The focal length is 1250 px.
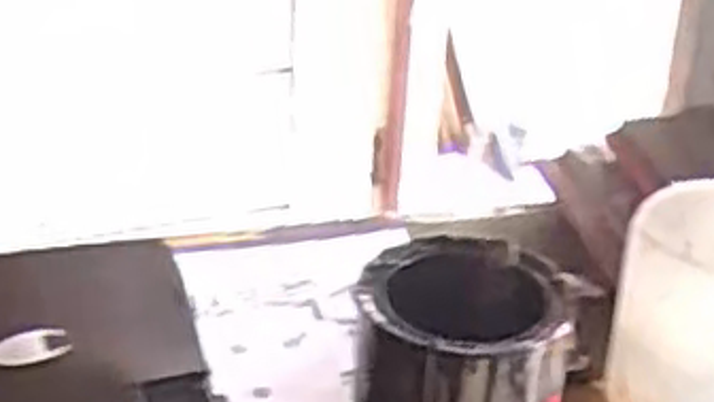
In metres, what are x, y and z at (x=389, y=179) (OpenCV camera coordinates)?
(0.053, -0.034, 2.028)

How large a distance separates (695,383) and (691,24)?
1.183 feet

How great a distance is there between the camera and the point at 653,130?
934 mm

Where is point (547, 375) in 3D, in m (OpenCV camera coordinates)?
(0.094, 0.086, 0.616)

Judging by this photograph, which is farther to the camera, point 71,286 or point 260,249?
point 260,249

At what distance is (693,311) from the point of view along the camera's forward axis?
68.9 cm

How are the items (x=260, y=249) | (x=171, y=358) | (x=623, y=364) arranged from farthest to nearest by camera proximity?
(x=260, y=249)
(x=623, y=364)
(x=171, y=358)

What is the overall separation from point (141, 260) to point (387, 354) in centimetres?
13.8

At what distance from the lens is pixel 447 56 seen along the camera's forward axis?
198.0 centimetres

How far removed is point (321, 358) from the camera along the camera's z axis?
807mm

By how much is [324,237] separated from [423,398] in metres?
0.353

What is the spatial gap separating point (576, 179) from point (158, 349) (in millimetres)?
478

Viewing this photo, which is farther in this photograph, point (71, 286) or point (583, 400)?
point (583, 400)

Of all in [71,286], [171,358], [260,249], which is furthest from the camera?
[260,249]

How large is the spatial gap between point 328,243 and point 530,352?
1.173ft

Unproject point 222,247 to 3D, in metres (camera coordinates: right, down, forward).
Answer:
(-0.101, 0.035, 0.931)

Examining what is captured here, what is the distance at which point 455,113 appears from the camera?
2.158 m

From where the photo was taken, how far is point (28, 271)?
25.38 inches

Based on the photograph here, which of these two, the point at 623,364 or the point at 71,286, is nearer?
the point at 71,286

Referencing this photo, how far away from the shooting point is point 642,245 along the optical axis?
717 mm

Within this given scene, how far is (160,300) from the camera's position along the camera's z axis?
0.601m

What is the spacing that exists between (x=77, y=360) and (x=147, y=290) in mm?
56

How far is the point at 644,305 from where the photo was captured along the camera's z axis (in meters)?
0.727
